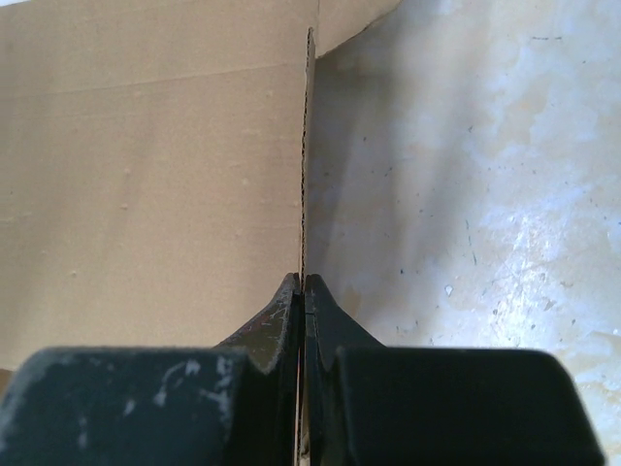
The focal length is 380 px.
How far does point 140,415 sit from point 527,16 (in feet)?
0.706

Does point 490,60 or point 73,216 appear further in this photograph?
point 73,216

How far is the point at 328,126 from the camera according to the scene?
0.691 ft

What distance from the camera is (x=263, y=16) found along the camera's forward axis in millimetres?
196

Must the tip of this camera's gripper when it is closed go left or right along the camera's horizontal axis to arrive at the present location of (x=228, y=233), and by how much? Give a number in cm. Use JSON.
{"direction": "left", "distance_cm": 4.1}

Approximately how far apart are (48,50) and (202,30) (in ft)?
0.377

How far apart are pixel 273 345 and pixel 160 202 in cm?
16.6

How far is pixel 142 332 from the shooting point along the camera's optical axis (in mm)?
227

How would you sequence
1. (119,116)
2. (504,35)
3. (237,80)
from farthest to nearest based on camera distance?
(119,116) > (237,80) > (504,35)

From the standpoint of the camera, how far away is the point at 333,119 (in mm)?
209

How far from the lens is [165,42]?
215 millimetres

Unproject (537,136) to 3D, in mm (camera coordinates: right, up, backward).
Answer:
(108, 47, -179)

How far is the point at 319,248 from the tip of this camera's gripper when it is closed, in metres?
0.077

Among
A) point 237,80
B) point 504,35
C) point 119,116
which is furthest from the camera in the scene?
point 119,116

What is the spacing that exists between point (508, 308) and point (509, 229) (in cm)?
4.1

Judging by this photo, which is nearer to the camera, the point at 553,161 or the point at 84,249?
the point at 553,161

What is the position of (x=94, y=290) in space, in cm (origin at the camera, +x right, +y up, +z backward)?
(-13.5, -3.4, -23.6)

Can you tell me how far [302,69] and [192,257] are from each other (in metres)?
0.116

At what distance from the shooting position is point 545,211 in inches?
7.22

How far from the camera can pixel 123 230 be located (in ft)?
0.748

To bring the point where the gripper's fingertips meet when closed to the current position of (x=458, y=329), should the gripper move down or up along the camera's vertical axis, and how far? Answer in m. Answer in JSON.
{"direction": "down", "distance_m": 0.031}

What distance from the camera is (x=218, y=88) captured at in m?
0.206

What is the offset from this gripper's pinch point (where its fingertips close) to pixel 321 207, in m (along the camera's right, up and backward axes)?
(0.010, 0.037, -0.071)

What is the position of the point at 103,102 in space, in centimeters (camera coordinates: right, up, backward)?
(-12.6, 8.2, -23.0)

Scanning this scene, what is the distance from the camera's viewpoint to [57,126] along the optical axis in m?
0.242

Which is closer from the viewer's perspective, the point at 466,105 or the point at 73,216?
the point at 466,105

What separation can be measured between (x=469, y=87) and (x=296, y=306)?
0.145 meters
